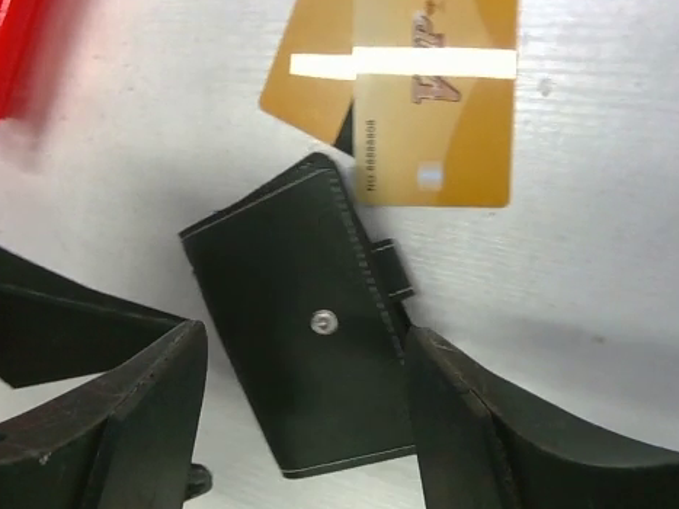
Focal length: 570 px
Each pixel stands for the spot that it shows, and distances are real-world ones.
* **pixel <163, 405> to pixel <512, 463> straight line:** 63mm
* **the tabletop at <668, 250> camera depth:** 173mm
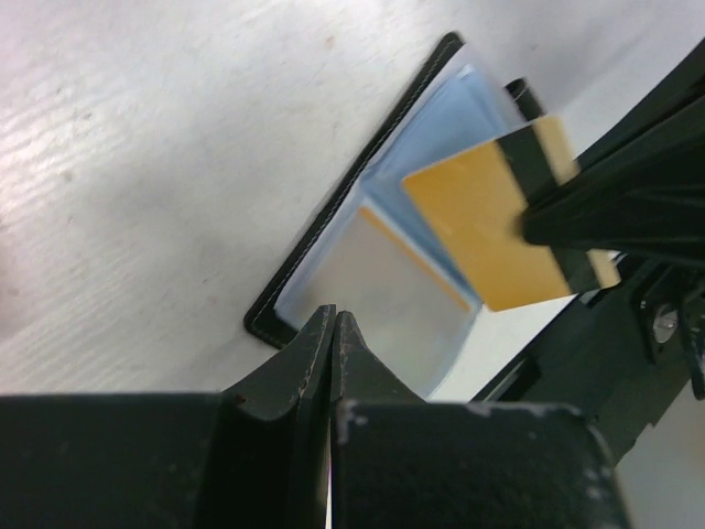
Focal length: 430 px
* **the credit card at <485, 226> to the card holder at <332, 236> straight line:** 61mm
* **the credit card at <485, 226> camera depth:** 163mm
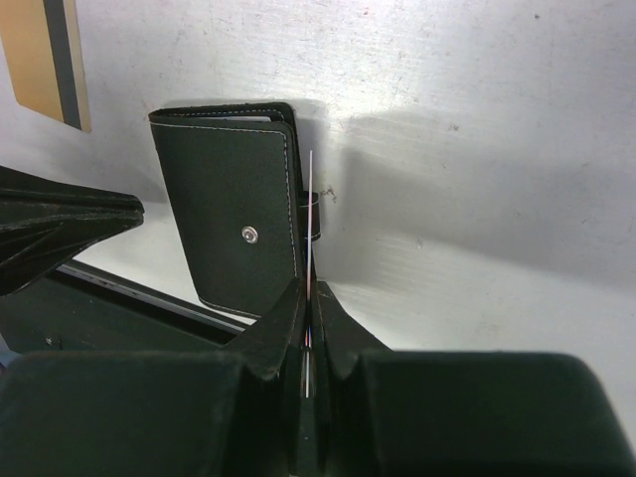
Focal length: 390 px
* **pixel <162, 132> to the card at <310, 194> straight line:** 73mm
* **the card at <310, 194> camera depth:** 176mm
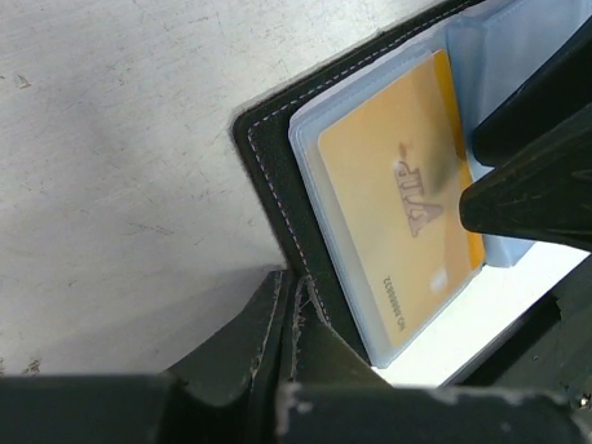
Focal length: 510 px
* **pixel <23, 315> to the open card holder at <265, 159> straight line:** 68mm
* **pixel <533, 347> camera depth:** 260mm
